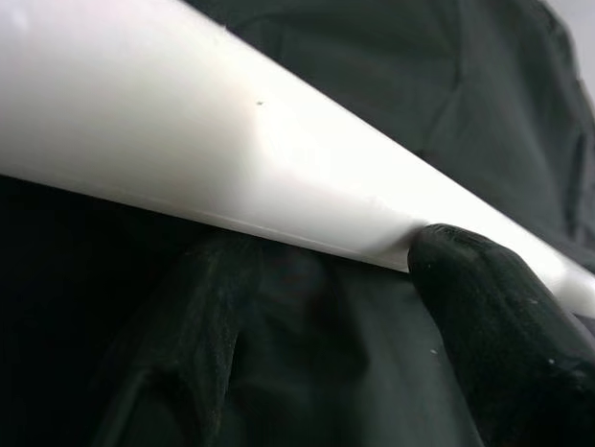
distance the white pole at pixel [185, 140] to pixel [259, 338] (m): 0.055
depth at pixel [216, 122] (m): 0.062
which farther the white pole at pixel [185, 140] or pixel [335, 269]: pixel [335, 269]
pixel [259, 338] z distance from camera (m): 0.096
pixel [174, 83] camera range (m): 0.058
pixel [216, 119]–pixel [335, 269] distance (m): 0.062
pixel [293, 156] z distance from camera (m): 0.070
